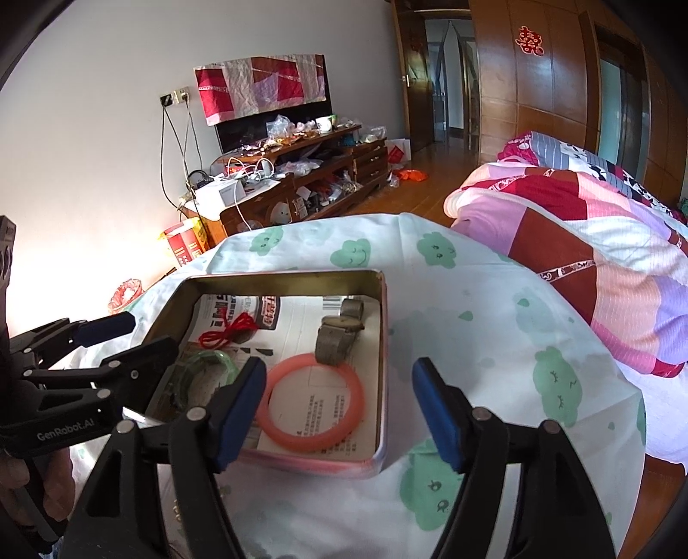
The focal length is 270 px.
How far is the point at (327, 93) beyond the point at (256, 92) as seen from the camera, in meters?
0.359
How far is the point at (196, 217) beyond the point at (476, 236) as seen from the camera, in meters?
0.749
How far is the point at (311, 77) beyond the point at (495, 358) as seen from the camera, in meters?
1.125
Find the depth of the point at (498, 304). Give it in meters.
0.207
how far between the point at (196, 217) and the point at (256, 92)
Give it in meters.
0.777
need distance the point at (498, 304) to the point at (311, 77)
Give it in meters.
1.823
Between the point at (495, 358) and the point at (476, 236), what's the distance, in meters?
0.324
